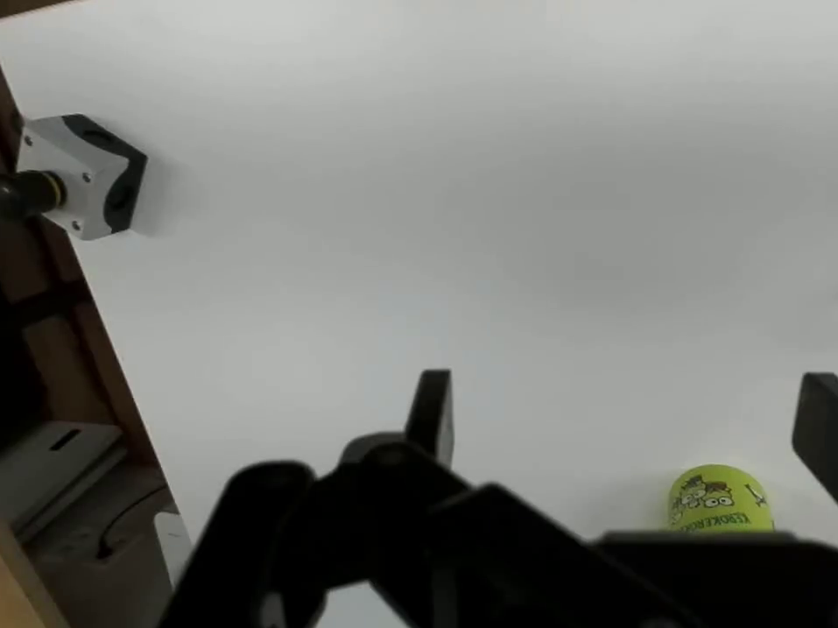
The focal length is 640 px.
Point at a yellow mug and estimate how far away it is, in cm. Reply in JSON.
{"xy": [716, 496], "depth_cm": 50.8}
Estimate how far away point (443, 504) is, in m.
0.095
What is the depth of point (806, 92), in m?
0.431
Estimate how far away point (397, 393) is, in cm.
60.2
